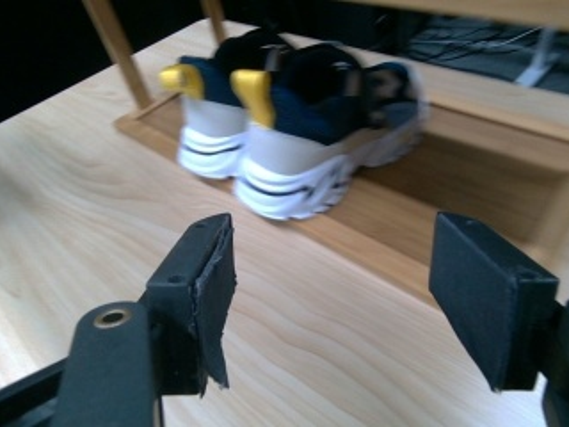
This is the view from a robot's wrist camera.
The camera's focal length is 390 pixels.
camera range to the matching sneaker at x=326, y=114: 0.280 meters
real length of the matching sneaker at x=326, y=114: 0.201 meters
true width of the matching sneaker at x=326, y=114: 0.132 meters
